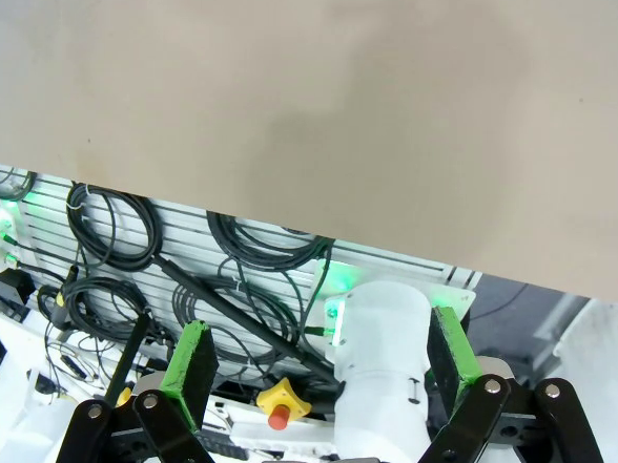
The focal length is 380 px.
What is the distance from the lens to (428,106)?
0.841ft

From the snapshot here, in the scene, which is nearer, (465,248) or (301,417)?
(465,248)

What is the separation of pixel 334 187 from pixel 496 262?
0.17 m

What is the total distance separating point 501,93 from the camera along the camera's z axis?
0.24 metres

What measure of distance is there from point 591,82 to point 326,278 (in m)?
0.43

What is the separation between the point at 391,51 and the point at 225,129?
142mm

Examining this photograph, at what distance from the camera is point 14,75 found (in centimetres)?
28.5

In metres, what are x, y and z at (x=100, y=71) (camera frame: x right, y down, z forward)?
(-0.182, -0.140, 0.277)

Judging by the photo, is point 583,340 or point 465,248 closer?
point 465,248

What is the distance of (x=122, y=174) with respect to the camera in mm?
337

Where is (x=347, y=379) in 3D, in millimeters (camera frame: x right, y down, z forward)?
(47, 184, 448)

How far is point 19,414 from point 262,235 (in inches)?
40.00

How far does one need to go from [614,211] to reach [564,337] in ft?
5.10

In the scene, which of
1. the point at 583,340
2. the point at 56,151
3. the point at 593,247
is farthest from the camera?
the point at 583,340

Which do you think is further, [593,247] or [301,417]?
[301,417]

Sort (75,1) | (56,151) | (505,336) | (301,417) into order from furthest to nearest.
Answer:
(505,336) → (301,417) → (56,151) → (75,1)

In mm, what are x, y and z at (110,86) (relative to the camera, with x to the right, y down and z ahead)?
(-173, -127, 285)

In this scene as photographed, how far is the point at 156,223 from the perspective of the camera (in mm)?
550

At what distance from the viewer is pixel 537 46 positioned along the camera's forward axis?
0.21 m

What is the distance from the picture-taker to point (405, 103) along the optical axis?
25.9cm

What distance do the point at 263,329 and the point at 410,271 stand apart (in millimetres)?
263

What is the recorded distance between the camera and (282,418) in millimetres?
644

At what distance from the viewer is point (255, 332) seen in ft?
2.05
